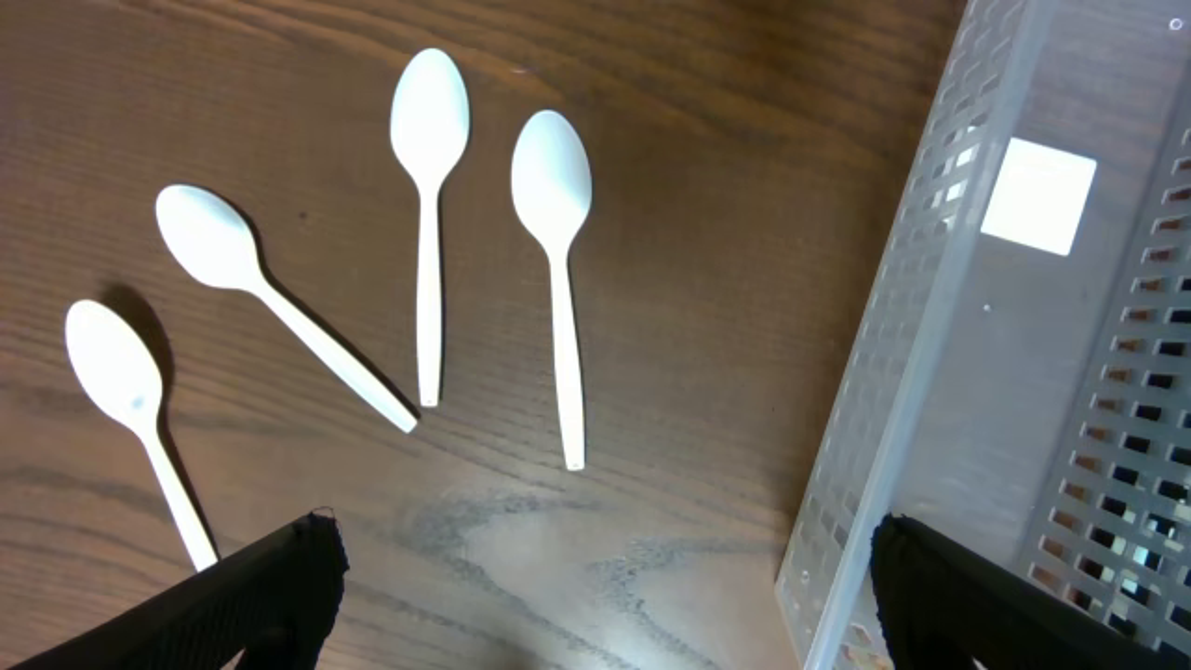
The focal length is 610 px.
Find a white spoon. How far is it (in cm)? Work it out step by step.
Pixel: (432, 118)
Endpoints: (429, 49), (429, 406)
Apparent size = 406 - 49 = 357 px
True size ≈ 16.9 cm
Distance = focal length · true size / apparent size = 610 · 16.9 / 357 = 28.9 cm
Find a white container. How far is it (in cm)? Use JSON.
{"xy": [1007, 436], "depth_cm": 28.0}
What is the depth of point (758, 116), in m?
0.28
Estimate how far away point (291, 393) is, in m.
0.29
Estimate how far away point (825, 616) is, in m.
0.21
